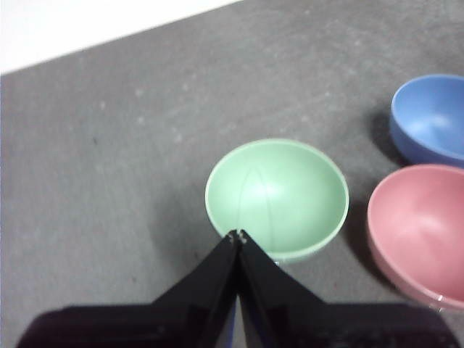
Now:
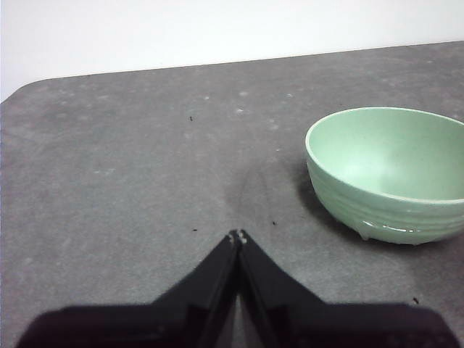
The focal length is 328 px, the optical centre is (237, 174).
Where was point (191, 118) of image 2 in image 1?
[94, 141]
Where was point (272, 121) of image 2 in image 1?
[175, 130]
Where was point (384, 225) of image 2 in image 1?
hidden
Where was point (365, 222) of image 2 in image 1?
hidden
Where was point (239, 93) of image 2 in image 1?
[135, 93]
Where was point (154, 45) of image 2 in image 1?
[23, 40]
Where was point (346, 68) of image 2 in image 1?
[232, 34]
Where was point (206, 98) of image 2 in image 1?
[103, 105]
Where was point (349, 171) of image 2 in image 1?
[245, 194]
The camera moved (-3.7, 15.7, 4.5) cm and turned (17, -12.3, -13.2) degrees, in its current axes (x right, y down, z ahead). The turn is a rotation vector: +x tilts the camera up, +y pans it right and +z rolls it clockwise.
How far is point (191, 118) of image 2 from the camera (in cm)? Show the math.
In image 1: (94, 141)
Lens distortion: small
With the camera's turn undone = (94, 141) rotated by (-17, 12.3, 13.2) degrees = (171, 215)
Parallax in y = 215 - 118 = 97 px
Pixels from centre = 215 - 174 = 41 px
Depth = (focal length · move down - pixels from centre · move ahead) / parallax = (328 · 15.7 - 41 · 4.5) / 97 = (5149.6 - 184.5) / 97 = 4965.1 / 97 = 51.2 cm
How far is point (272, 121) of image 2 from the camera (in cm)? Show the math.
In image 1: (175, 130)
Lens distortion: small
With the camera's turn undone = (175, 130) rotated by (-17, 12.3, 13.2) degrees = (246, 223)
Parallax in y = 223 - 121 = 102 px
Pixels from centre = 223 - 174 = 49 px
Depth = (focal length · move down - pixels from centre · move ahead) / parallax = (328 · 15.7 - 49 · 4.5) / 102 = (5149.6 - 220.5) / 102 = 4929.1 / 102 = 48.3 cm
